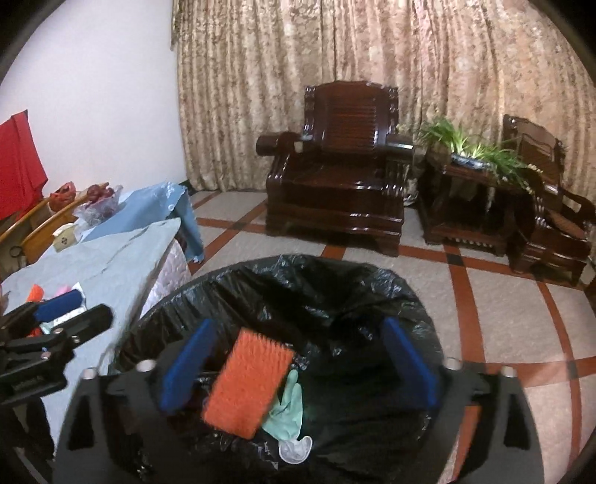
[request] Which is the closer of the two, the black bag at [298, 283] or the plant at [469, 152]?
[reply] black bag
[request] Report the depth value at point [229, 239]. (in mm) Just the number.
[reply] 1437
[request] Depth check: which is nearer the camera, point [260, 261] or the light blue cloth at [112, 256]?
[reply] point [260, 261]
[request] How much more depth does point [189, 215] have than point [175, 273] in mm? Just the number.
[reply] 685
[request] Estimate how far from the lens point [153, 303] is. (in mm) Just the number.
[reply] 306
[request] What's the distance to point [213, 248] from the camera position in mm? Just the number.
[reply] 1364
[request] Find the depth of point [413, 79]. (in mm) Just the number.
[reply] 1186
